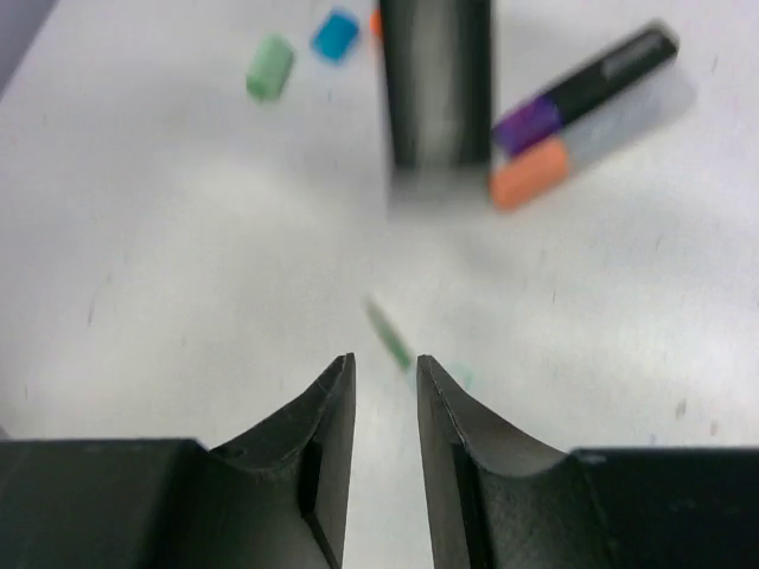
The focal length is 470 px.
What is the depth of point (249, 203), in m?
0.334
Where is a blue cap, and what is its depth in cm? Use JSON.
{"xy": [336, 36], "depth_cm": 32.4}
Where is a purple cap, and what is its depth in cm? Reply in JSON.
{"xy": [536, 119], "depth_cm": 26.1}
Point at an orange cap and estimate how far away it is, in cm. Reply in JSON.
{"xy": [536, 171], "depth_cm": 25.3}
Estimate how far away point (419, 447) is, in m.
0.260
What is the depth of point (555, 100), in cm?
25.9
